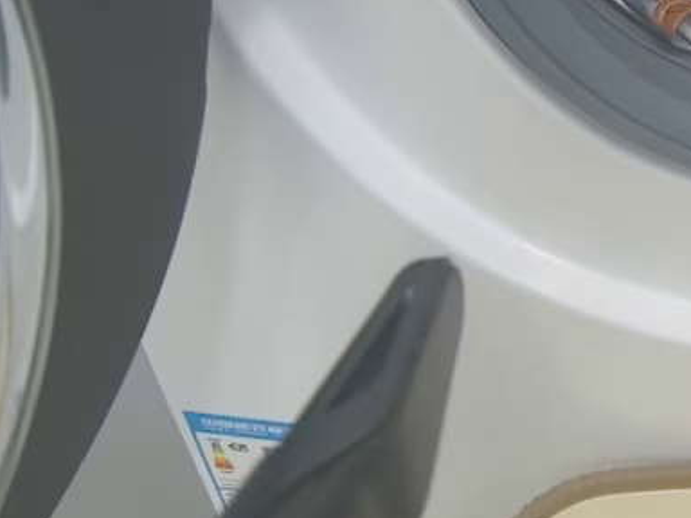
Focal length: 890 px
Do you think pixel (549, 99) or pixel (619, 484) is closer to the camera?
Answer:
Pixel (549, 99) is closer to the camera.
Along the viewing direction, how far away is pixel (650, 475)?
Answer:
Approximately 16.3 inches.
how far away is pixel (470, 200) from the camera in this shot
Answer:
Roughly 14.1 inches.
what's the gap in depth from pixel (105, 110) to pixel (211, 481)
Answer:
About 11.2 inches.
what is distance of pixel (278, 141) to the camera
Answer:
13.6 inches from the camera.
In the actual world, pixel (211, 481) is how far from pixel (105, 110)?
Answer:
Approximately 12.8 inches.
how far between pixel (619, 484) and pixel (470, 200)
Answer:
6.4 inches
